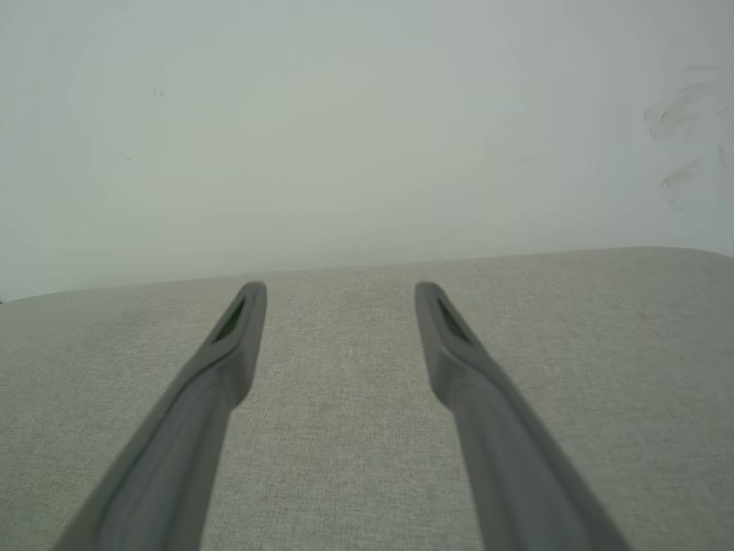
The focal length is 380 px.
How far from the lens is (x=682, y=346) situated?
1.001 feet

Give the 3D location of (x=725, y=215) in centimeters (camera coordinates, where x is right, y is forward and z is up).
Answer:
(53.5, 57.6, 9.0)

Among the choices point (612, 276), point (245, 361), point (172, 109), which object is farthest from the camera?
point (172, 109)

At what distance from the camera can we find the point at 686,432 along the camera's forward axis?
0.799 ft

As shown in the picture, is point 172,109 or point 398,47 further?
point 172,109

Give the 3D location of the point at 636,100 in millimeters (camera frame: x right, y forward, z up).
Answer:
(360, 511, 234)

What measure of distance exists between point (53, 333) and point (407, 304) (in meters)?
0.45

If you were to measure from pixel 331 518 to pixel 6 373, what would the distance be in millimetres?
411

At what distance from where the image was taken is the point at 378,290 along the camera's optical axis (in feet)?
1.39

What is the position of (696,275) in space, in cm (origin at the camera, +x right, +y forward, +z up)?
(33.1, 39.0, 0.0)

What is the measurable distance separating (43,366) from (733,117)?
91.2 cm

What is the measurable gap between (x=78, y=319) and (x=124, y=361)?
16.7 cm

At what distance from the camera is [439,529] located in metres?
0.21

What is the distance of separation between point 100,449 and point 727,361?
19.03 inches

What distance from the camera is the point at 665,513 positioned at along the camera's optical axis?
0.21 m

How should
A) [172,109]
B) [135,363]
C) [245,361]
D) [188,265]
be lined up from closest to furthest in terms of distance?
[245,361]
[135,363]
[172,109]
[188,265]

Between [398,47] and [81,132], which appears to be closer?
[398,47]

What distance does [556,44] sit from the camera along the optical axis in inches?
19.15

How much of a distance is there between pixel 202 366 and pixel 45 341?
0.50 meters

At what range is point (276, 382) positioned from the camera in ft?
1.02

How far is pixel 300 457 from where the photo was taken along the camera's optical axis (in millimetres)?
252

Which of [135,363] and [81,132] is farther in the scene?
[81,132]

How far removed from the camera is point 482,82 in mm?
516
